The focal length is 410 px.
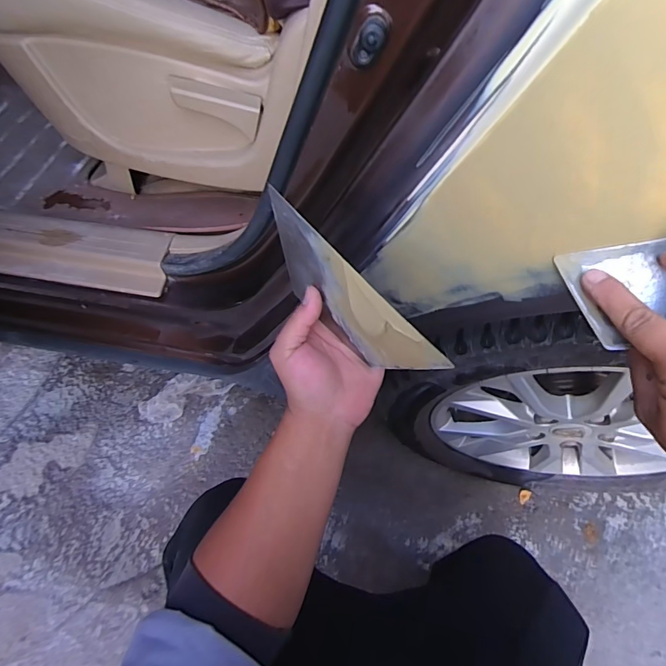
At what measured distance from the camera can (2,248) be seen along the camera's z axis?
25.67 inches

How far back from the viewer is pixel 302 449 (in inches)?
13.77

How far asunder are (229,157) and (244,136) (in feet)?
0.145

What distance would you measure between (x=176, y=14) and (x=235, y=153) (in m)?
0.162

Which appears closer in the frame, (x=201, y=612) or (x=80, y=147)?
(x=201, y=612)

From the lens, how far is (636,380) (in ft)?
0.902

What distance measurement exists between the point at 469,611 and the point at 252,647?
0.383 meters

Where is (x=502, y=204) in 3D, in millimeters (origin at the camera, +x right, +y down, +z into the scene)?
(119, -90, 288)

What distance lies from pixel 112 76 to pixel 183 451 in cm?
72.1

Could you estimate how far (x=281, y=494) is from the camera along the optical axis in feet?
1.110

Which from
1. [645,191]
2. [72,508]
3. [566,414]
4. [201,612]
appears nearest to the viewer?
[645,191]

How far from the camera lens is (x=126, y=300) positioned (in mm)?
663

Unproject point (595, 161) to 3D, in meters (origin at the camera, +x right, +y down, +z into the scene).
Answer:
(0.158, -0.104, 0.247)

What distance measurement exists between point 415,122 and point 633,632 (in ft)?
3.254

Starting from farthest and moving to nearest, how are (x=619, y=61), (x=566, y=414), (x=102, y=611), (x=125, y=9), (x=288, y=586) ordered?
(x=102, y=611)
(x=566, y=414)
(x=125, y=9)
(x=288, y=586)
(x=619, y=61)

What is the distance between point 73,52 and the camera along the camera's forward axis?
1.714 feet

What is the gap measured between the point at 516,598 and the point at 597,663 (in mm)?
328

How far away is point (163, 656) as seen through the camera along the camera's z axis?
290mm

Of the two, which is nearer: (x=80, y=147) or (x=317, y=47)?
(x=317, y=47)

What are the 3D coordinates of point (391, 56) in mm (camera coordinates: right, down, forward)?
(49, -230, 341)

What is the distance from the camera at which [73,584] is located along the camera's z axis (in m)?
0.794

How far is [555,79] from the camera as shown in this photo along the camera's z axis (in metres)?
0.220

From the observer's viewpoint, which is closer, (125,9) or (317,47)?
(317,47)
